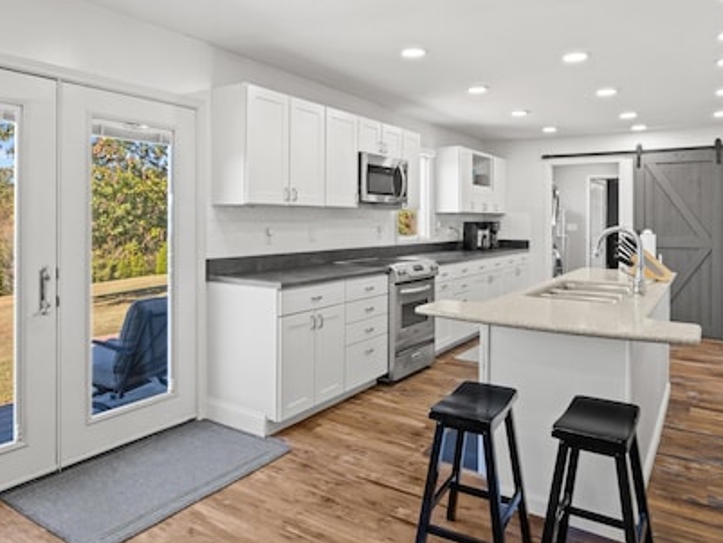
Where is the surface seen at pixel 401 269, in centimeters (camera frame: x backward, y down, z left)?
(-453, -3, -31)

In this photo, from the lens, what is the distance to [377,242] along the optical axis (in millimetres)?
5534

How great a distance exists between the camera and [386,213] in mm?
5640

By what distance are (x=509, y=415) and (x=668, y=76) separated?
10.9 ft

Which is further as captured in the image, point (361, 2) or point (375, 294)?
point (375, 294)

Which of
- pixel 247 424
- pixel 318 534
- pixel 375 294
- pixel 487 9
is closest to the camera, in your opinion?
pixel 318 534

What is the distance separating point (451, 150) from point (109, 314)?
439 cm

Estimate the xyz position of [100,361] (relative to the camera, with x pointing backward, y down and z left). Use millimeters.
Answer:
(-3124, 484, 1437)

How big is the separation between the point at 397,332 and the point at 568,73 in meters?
2.37

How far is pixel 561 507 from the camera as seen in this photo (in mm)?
2196

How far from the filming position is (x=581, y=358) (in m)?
2.54

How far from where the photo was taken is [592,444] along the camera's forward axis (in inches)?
77.8

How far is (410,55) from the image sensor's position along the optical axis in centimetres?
381

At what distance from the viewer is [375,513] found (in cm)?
265

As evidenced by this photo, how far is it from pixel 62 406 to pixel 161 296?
0.80 m

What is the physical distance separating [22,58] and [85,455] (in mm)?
2047

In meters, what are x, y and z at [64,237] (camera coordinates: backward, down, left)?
(-2.85, -0.18, 1.53)

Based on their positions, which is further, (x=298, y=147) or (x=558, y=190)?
(x=558, y=190)

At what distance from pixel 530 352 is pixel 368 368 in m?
1.81

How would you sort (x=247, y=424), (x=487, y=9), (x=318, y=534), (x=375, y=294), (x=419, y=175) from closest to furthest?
(x=318, y=534) → (x=487, y=9) → (x=247, y=424) → (x=375, y=294) → (x=419, y=175)

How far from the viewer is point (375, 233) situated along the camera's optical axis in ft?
18.0

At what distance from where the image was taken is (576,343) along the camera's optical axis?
2542 millimetres

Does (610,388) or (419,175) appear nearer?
(610,388)
